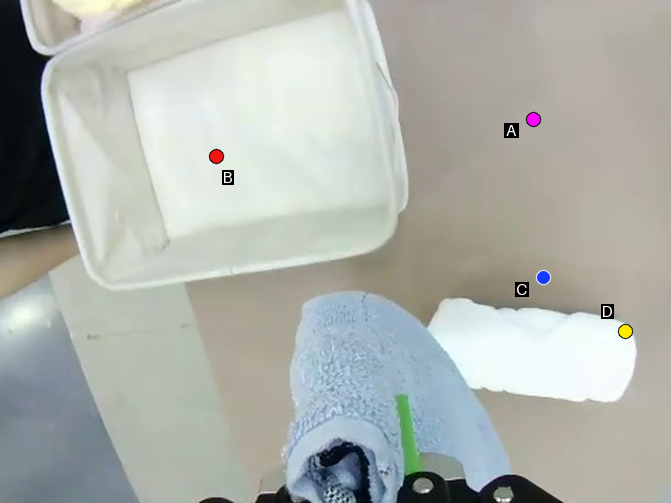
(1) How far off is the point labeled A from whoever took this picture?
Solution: 46.2cm
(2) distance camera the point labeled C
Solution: 50.3cm
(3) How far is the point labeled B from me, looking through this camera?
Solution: 51.9cm
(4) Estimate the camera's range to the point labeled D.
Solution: 45.4cm
